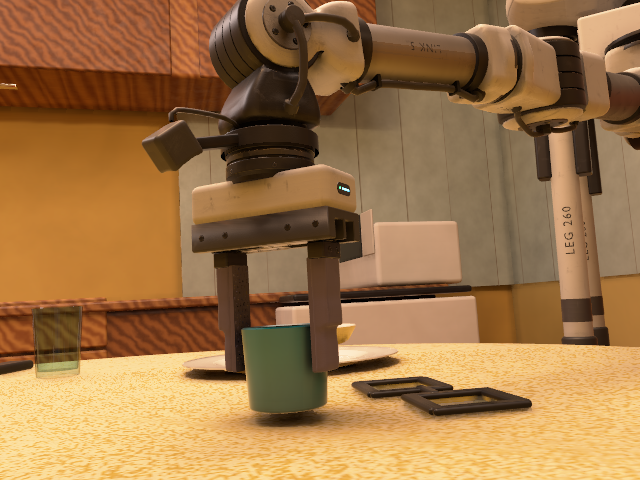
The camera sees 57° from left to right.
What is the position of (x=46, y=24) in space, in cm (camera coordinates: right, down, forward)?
(-104.5, -82.4, 225.9)

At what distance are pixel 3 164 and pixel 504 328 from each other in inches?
101.37

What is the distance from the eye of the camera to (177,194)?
2.770 m

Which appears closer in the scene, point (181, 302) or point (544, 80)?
point (544, 80)

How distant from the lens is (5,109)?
2.603m

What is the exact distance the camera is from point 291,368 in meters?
0.384

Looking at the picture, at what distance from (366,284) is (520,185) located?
118.7 cm

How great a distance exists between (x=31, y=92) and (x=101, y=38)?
41.9cm

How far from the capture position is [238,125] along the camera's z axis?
40.0 centimetres

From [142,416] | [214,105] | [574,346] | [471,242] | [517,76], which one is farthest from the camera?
[471,242]

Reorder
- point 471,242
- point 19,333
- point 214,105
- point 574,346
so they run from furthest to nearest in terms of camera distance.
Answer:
point 471,242 > point 214,105 > point 19,333 > point 574,346

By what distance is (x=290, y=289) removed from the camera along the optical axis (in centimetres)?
282.8

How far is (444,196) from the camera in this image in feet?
10.259

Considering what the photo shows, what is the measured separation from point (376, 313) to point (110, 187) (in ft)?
4.609

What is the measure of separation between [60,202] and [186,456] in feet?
8.394

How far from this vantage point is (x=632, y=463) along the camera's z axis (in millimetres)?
257

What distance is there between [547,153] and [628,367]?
0.587 meters

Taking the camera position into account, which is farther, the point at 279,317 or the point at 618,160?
the point at 618,160

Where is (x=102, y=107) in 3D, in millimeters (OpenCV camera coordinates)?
(-990, -603, 2690)

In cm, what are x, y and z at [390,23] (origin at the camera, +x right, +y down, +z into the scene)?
(37.7, -115.9, 316.3)

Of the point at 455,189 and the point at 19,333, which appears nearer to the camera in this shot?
the point at 19,333

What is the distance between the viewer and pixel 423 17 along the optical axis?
3226 mm

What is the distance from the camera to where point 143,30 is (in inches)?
93.00
